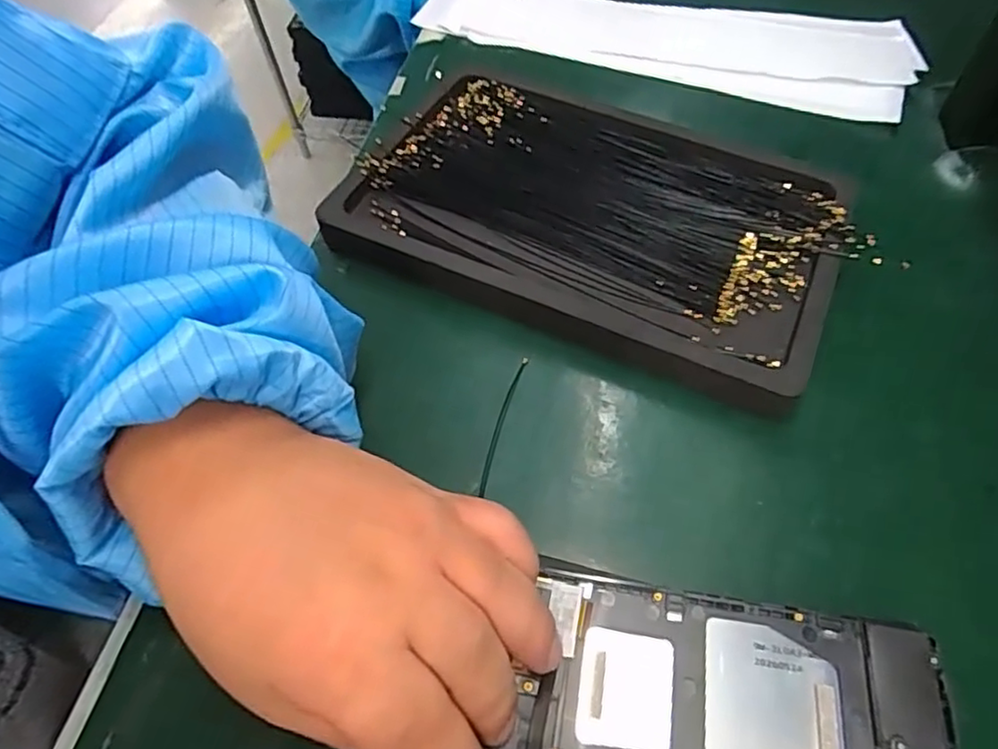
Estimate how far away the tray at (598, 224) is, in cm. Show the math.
Edge pixels: (372, 142), (827, 314)
Physical size ≈ 25.7 cm
Size in the image = √((827 − 372)² + (314 − 142)²) = 486 px
Focal length ≈ 640 px
Distance from the camera = focal length × physical size ÷ size in the image = 640 × 25.7 ÷ 486 = 33.8 cm
